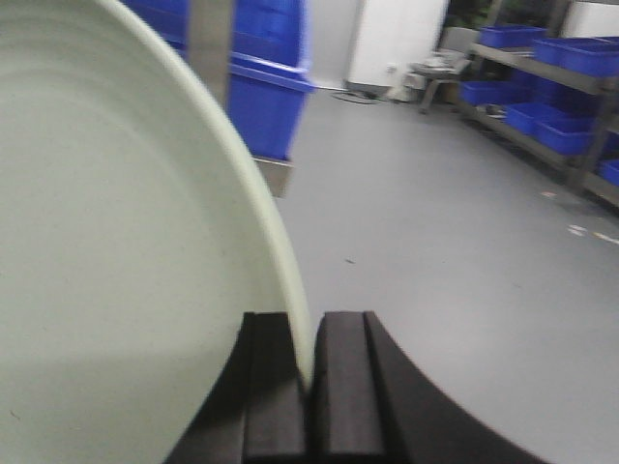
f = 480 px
Q: Can you see whether the spot at (x=95, y=369) or the smooth grey floor at (x=435, y=243) is farther from the camera?
A: smooth grey floor at (x=435, y=243)
Q: Say which is more distant from the camera: the spot at (x=506, y=321) or the spot at (x=409, y=376).
A: spot at (x=506, y=321)
Q: Pick the nearer of the spot at (x=531, y=261) and the spot at (x=218, y=243).
A: spot at (x=218, y=243)
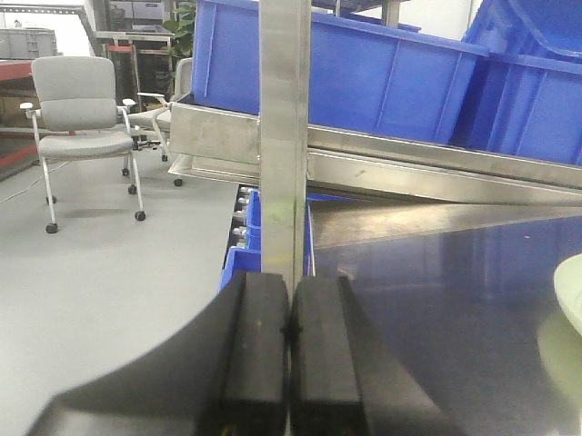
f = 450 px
Q: Can you see whether the spot at (x=156, y=321) or the green plate at (x=572, y=291) is farther from the camera?
A: spot at (x=156, y=321)
Q: Say which is more distant from the camera: the spot at (x=116, y=106) or the spot at (x=447, y=298).
A: spot at (x=116, y=106)
Q: Pick the nearer of the spot at (x=426, y=404) and the spot at (x=572, y=103).
A: spot at (x=426, y=404)
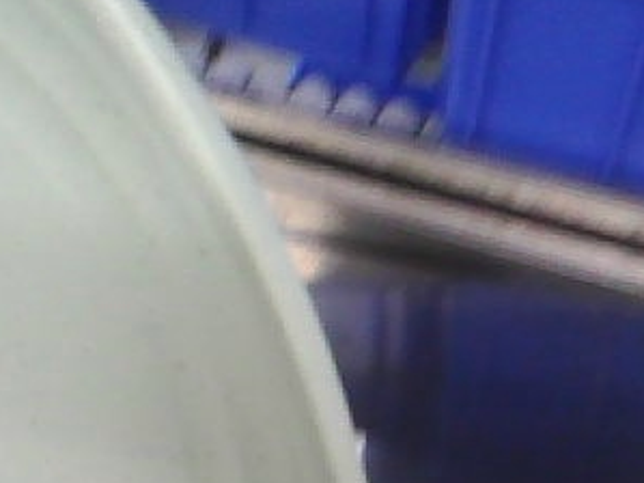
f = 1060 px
Q: Can you see whether the spot at (x=414, y=173) or the spot at (x=95, y=173) is farther from the camera?
A: spot at (x=414, y=173)
Q: Say which is more distant from the camera: the spot at (x=37, y=302) or the spot at (x=638, y=205).
A: spot at (x=638, y=205)
Q: Pick the nearer of the spot at (x=388, y=305) and the spot at (x=119, y=283).
A: spot at (x=119, y=283)
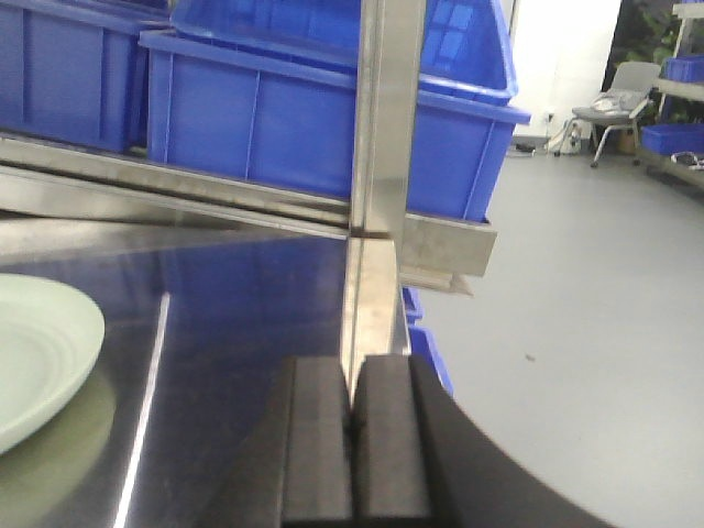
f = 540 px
Q: Can you see whether the green plate at (x=39, y=352) or the spot at (x=353, y=171) is farther from the camera?
A: spot at (x=353, y=171)
Q: Say which is more distant from the camera: the spot at (x=231, y=108) or the spot at (x=440, y=482).
A: spot at (x=231, y=108)
Q: Pick the nearer of the spot at (x=72, y=50) and the spot at (x=556, y=460).
A: spot at (x=72, y=50)
